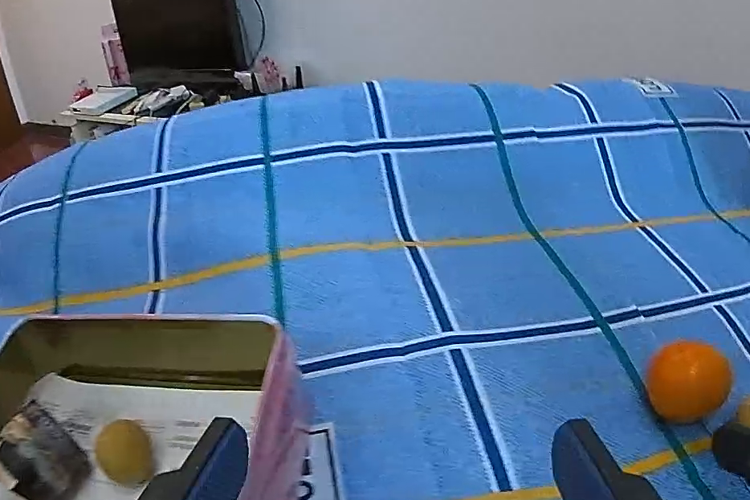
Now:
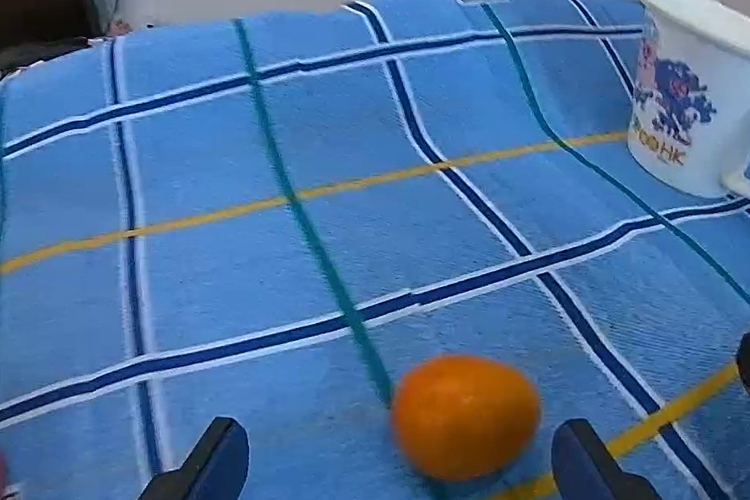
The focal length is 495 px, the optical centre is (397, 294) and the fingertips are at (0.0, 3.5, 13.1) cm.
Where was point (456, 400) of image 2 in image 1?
[692, 364]
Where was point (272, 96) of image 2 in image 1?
[511, 154]
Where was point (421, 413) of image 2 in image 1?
[669, 373]
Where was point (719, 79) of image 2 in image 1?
out of view
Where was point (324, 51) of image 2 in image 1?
[550, 124]
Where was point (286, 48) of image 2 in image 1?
[521, 116]
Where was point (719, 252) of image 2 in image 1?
out of view
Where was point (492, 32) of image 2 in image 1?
[668, 121]
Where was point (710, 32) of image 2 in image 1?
out of view
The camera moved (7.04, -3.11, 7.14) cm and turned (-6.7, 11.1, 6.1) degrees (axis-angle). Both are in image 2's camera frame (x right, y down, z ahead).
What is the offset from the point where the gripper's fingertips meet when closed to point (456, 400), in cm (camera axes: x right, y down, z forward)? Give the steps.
Same point in image 1: (692, 364)
Lens distortion: noticeable, but triangulation still works here
Corrected for the turn = (692, 364) rotated by (6.7, -11.1, -6.1) degrees = (575, 278)
Shift in y = 278 - 400 = -122 px
Pixels from centre = 278 - 294 = -16 px
Depth = (focal length * move down - pixels from centre * move ahead) / shift = (495 * (-3.11) - (-16) * 7.14) / (-122) = (-1539.45 - (-114.24)) / (-122) = -1425.21 / (-122) = 11.7 cm
Right of the camera = (x - centre x) * depth / focal length = (456 - 397) * 11.7 / 495 = 1.4 cm
Down from the camera = (y - centre y) * depth / focal length = (400 - 294) * 11.7 / 495 = 2.5 cm
From the fingertips = (right, down, depth) - fingertips = (1.4, 2.5, 11.7) - (0.0, 3.5, 13.1) = (1.4, -1.0, -1.4) cm
If I closed now, would that point be between the fingertips? maybe
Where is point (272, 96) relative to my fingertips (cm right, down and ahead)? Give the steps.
Same point in image 1: (511, 154)
Lens distortion: too large to triangulate
Depth by eye: about 24.0 cm
Right of the camera: about -6.6 cm
Down from the camera: about -10.4 cm
From the fingertips = (right, down, depth) - fingertips = (-6.6, -10.4, 24.0) - (0.0, 3.5, 13.1) = (-6.6, -13.9, 10.9) cm
If I closed now, would that point be between the fingertips? no
